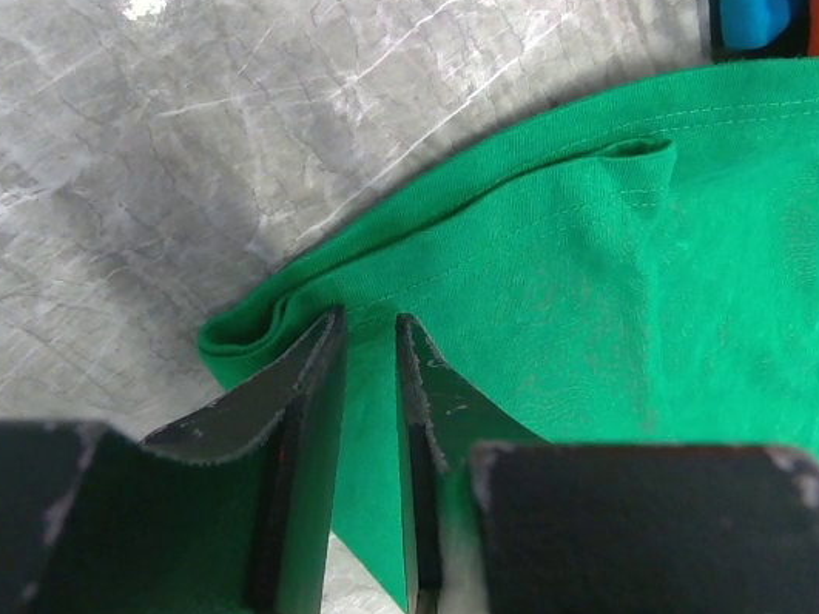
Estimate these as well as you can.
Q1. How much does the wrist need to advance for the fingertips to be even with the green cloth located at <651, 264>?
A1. 0.043 m

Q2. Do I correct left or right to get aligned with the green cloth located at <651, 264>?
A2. right

